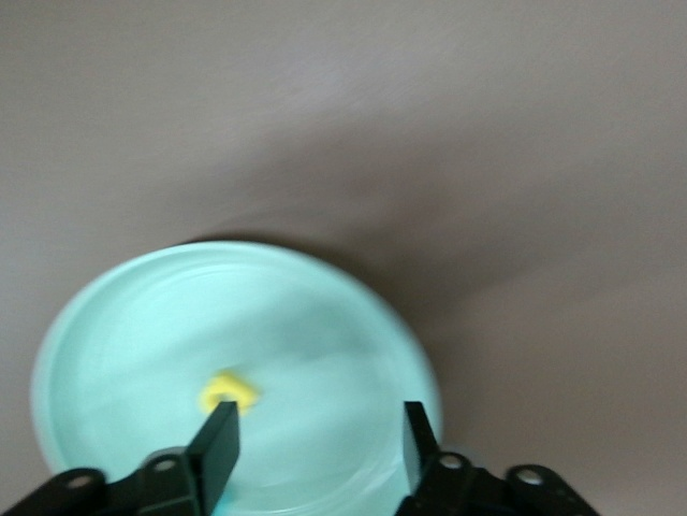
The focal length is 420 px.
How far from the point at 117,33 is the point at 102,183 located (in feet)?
0.215

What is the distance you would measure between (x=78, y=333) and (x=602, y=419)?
0.906 ft

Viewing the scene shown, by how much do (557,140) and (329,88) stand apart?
0.105 m

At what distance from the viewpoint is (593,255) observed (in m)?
0.202

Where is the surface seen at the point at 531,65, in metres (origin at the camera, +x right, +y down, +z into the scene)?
(0.080, -0.085, 0.178)

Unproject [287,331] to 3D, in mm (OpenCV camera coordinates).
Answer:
(-30, 34, 207)

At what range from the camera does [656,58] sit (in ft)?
0.580

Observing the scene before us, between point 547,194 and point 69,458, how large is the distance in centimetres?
27.4

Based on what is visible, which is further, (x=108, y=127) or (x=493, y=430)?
(x=493, y=430)

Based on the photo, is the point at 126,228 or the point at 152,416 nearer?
the point at 126,228

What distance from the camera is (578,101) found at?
0.182 meters

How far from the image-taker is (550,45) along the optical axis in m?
0.176

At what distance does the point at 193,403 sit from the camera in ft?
0.724

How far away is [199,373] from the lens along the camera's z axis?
0.706 feet

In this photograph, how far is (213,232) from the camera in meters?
0.202

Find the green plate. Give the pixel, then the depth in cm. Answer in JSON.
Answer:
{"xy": [129, 323], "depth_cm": 20.2}

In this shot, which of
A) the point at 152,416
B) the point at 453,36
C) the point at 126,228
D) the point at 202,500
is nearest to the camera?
the point at 202,500

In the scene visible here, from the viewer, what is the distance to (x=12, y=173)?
195mm
